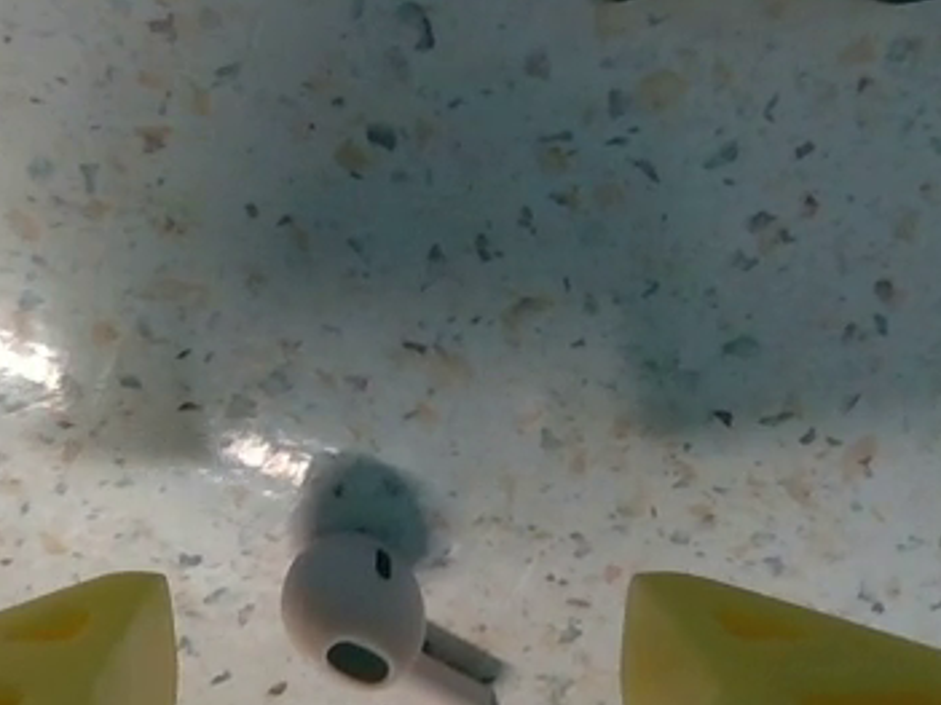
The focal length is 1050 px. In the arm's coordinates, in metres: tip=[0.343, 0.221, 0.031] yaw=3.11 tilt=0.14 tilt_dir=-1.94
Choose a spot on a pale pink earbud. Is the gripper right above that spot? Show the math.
Pale pink earbud: pixel (352, 596)
Going straight down, the gripper lands at: (389, 525)
Gap right in the image ≈ -0.004 m
Gap up in the image ≈ -0.004 m
Image right, in the arm's axes = (cos(yaw), sin(yaw)) = (cos(3.11), sin(3.11)) = (-1.000, 0.032)
Image up, in the arm's axes = (-sin(yaw), cos(yaw)) = (-0.032, -1.000)
Move = gap right × image right + gap up × image up = -0.004 × (-1.000, 0.032) + (-0.004) × (-0.032, -1.000) = (0.004, 0.004) m
New position = tip + move = (0.343, 0.221) + (0.004, 0.004) = (0.347, 0.225) m
Length of the move = √(0.004² + 0.004²) = 0.006 m
Lined up (within 0.02 m)? 0.006 < 0.02, so yes
